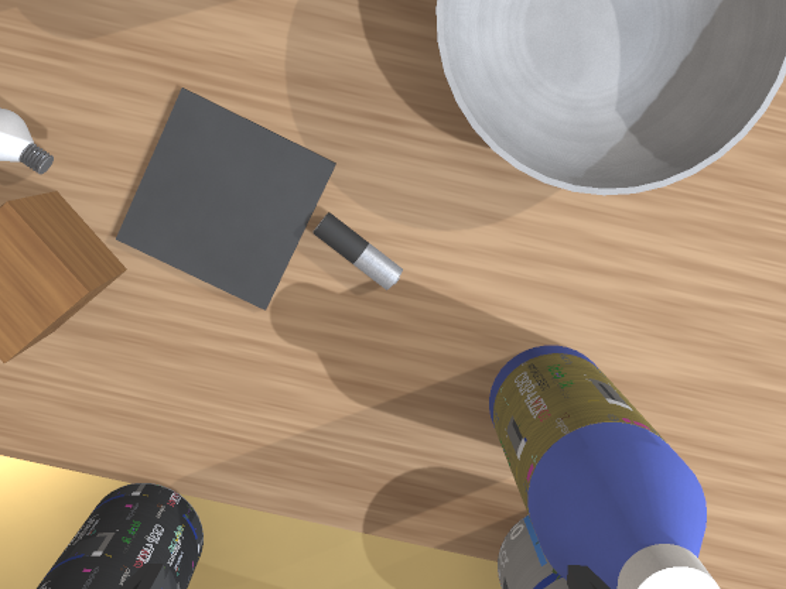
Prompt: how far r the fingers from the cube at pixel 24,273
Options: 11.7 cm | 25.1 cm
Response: 25.1 cm

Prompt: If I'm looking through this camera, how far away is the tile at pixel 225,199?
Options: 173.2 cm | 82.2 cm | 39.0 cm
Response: 39.0 cm

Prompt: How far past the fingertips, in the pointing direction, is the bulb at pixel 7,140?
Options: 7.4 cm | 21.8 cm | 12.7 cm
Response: 21.8 cm

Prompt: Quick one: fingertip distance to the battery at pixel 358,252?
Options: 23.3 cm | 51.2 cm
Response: 23.3 cm

